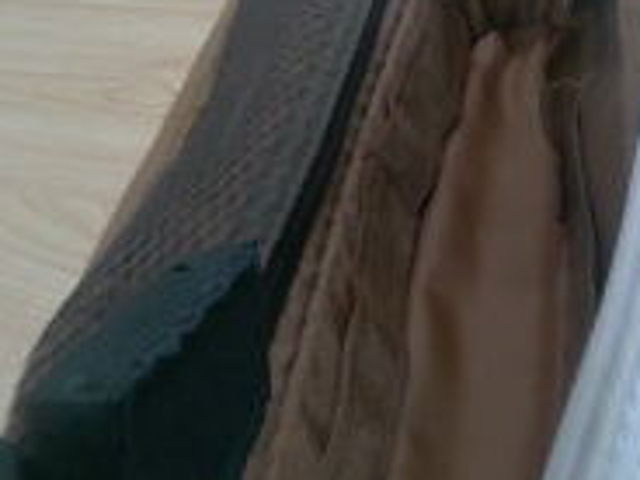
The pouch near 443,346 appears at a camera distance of 0.190 metres.
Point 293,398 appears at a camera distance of 0.147 metres.
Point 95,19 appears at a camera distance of 0.333 metres.
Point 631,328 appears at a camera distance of 0.072 metres.
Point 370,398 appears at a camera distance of 0.170 metres.
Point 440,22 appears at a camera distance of 0.224 metres.
